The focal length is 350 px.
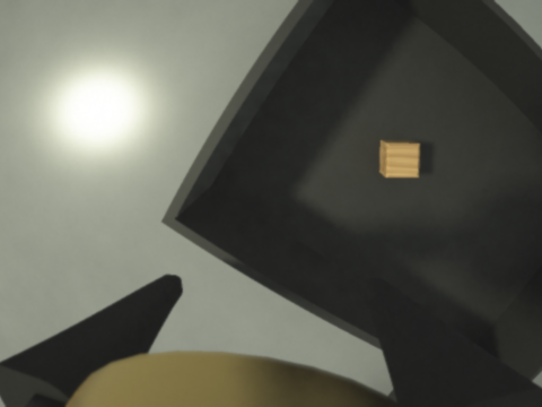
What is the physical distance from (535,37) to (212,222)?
0.241 meters

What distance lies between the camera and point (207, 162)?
0.468ft

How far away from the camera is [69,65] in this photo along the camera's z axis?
0.201 m

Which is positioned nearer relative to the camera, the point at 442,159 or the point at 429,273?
the point at 442,159

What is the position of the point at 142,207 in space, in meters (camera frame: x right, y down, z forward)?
(-0.087, 0.003, 0.224)

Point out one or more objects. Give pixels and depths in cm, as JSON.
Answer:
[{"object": "block", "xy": [400, 158], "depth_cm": 17.8}, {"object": "bin", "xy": [478, 205], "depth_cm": 20.0}]

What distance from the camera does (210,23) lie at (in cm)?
18.8

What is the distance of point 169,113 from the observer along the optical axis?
0.205 metres

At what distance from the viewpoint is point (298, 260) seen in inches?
7.48

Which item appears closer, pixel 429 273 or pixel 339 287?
pixel 339 287

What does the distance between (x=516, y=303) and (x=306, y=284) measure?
18.0cm

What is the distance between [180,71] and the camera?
0.649ft

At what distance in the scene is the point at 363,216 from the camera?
209mm

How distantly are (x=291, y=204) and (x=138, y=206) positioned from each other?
104 mm

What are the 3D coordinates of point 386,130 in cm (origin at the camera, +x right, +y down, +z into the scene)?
(6.8, -4.3, 19.4)

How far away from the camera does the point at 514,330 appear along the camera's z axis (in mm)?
199

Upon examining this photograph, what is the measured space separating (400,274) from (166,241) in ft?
0.527
